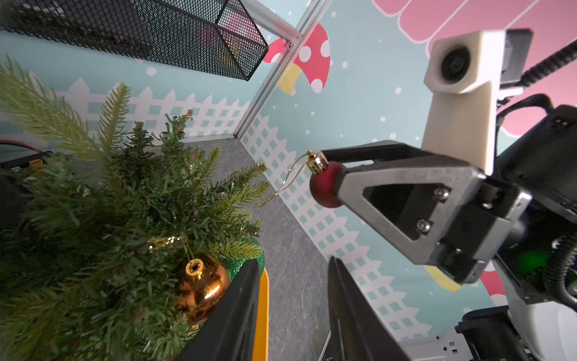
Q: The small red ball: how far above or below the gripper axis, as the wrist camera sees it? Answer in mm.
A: Up: 31 mm
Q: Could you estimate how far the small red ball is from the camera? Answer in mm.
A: 121 mm
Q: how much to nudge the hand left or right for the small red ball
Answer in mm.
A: Right: 20 mm
